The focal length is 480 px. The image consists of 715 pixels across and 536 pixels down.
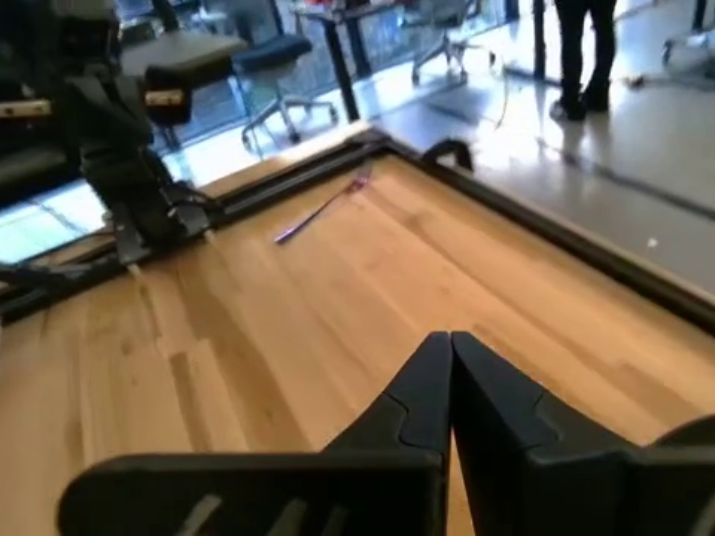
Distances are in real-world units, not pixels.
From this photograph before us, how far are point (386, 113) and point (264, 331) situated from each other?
10.670 feet

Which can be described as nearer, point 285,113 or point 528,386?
point 528,386

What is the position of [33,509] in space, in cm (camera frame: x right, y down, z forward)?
(-26.7, 20.1, 42.8)

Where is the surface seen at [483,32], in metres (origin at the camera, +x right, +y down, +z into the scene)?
(1.084, -2.029, 4.051)

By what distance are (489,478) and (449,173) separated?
0.642 metres

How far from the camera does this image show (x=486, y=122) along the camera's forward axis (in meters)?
3.013

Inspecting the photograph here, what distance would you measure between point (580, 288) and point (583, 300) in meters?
0.017

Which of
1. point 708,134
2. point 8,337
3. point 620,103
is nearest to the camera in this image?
point 8,337

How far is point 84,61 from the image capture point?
1.592 ft

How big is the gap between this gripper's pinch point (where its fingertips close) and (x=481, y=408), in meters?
0.033

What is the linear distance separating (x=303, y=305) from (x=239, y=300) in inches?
3.45

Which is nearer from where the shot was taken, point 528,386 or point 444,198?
point 528,386

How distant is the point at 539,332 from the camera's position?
1.415 feet

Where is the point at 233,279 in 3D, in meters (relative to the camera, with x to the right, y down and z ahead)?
(-0.155, 0.014, 0.630)

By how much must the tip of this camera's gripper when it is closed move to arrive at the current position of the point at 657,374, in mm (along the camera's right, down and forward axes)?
(220, 68, 259)

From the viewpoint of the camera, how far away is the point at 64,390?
1.769ft

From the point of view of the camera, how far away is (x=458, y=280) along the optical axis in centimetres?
51.8

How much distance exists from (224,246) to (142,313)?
0.142 m

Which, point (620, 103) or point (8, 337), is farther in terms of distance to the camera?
point (620, 103)

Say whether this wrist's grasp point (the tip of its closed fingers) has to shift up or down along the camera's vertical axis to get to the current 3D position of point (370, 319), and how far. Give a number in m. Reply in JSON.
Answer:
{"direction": "down", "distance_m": 0.035}

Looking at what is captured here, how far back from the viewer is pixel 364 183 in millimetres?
750

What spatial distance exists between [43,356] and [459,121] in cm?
293.6

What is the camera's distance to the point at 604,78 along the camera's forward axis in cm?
265.4

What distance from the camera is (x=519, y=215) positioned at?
56.6 centimetres

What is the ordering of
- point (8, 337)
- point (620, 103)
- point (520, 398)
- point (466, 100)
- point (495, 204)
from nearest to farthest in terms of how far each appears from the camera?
point (520, 398)
point (495, 204)
point (8, 337)
point (620, 103)
point (466, 100)

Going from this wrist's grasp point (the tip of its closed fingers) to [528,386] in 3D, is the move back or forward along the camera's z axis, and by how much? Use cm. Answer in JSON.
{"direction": "back", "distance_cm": 3.2}

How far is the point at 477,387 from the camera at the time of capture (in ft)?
0.254
